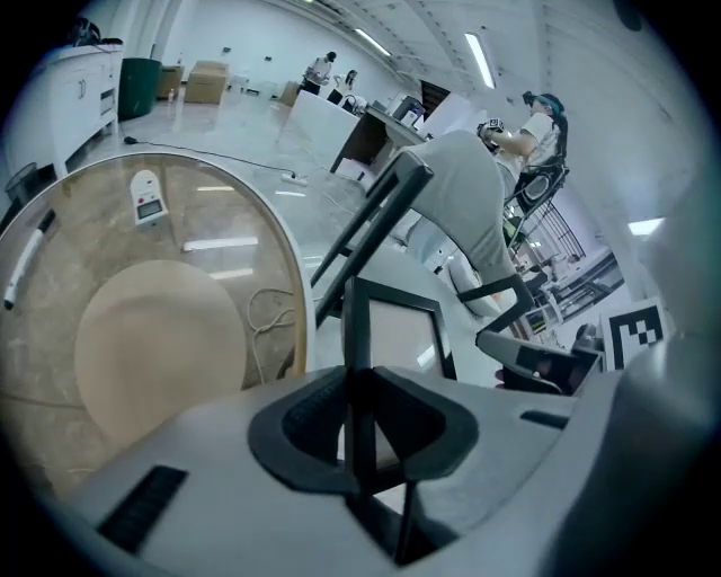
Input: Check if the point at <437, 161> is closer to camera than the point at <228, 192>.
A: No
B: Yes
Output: A
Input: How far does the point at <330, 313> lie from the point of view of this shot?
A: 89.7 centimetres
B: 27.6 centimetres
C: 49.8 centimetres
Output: B
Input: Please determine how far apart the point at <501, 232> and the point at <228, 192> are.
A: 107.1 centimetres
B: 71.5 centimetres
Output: B
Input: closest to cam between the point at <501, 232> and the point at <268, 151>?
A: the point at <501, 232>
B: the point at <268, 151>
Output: A
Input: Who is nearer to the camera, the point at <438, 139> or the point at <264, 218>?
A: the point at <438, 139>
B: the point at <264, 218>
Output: B
